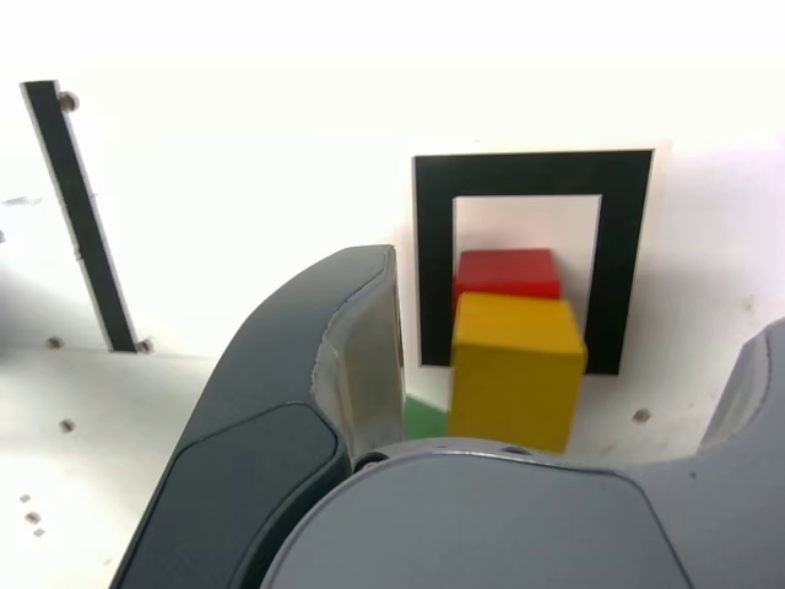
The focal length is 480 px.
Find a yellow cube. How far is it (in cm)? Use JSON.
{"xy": [519, 350], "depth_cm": 15.0}
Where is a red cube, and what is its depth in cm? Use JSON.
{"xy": [516, 273], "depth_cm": 19.1}
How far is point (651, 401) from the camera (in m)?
0.233
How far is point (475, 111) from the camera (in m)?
0.197
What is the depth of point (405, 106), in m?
0.201
